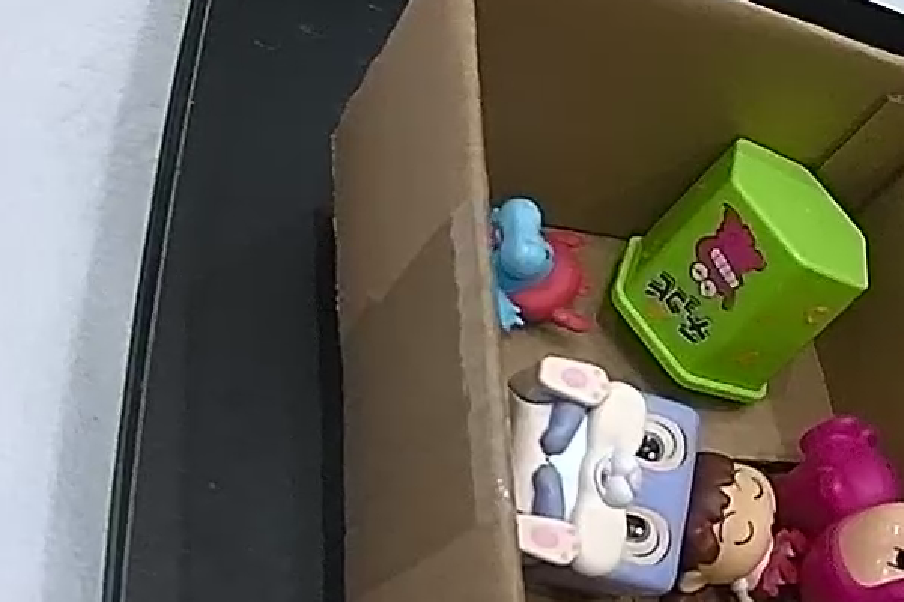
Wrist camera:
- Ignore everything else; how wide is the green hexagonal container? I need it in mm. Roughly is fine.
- Approx. 65 mm
